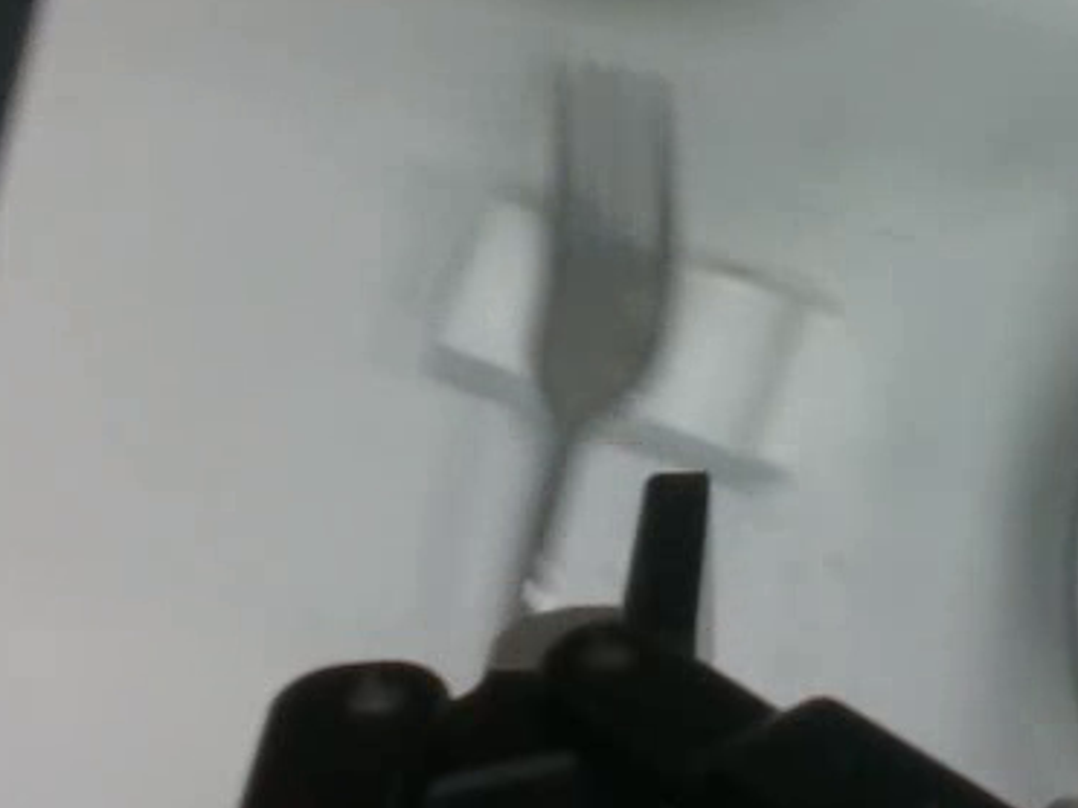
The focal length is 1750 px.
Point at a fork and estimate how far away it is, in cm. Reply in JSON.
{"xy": [614, 123], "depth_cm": 35.2}
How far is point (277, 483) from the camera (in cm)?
35.5
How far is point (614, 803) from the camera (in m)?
0.119
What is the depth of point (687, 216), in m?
0.345
